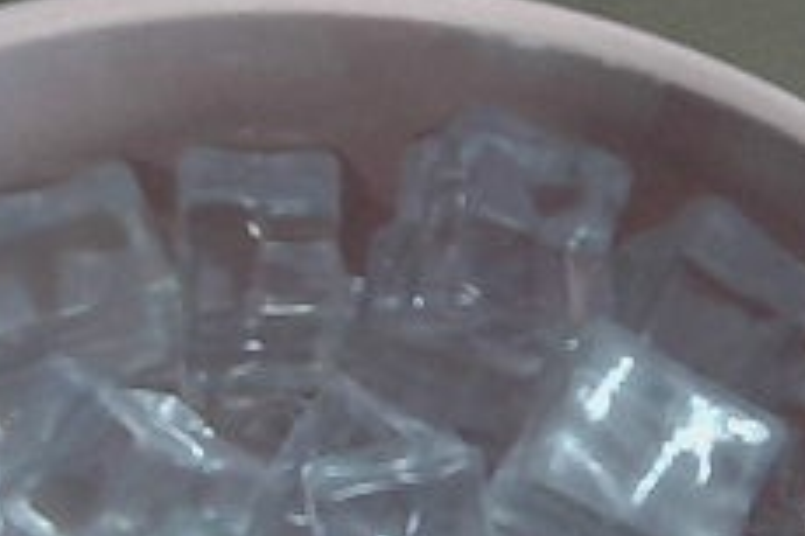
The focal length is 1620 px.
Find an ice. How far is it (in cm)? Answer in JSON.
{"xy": [54, 268], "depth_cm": 19.2}
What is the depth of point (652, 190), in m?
0.183
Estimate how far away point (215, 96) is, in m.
0.178
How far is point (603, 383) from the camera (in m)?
0.172
